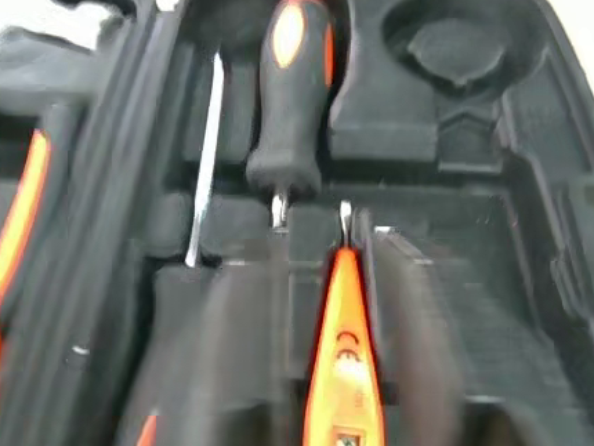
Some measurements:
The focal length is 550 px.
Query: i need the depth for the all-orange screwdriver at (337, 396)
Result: 4.7 in
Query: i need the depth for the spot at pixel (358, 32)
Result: 7.8 in
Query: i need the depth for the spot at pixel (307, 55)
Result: 7.4 in
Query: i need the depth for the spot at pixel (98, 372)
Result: 5.1 in
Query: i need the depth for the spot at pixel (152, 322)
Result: 5.5 in
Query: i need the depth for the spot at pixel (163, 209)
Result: 6.2 in
